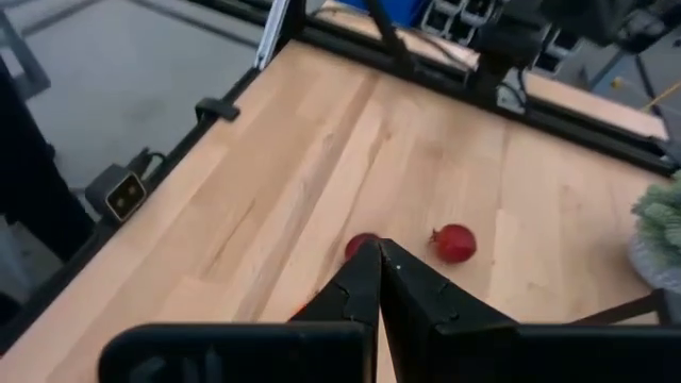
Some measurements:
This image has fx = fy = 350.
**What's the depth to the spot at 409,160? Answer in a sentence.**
The range from the camera to the spot at 409,160 is 513 millimetres.

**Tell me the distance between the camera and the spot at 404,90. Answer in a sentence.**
The distance from the camera to the spot at 404,90 is 609 millimetres.

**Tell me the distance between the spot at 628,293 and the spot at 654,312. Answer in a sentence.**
distance from the spot at 628,293 to the spot at 654,312 is roughly 189 millimetres

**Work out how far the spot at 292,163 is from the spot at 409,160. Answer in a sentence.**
Taking depth into account, the spot at 292,163 and the spot at 409,160 are 174 millimetres apart.

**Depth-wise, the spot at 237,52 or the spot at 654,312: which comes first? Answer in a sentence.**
Measured from the camera, the closer of the spot at 237,52 and the spot at 654,312 is the spot at 654,312.

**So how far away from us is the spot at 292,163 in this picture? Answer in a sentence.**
The camera is separated from the spot at 292,163 by 471 millimetres.

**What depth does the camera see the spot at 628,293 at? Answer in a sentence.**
The z-distance from the camera to the spot at 628,293 is 443 millimetres.

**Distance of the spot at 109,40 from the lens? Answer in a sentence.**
From the lens, the spot at 109,40 is about 1877 millimetres away.

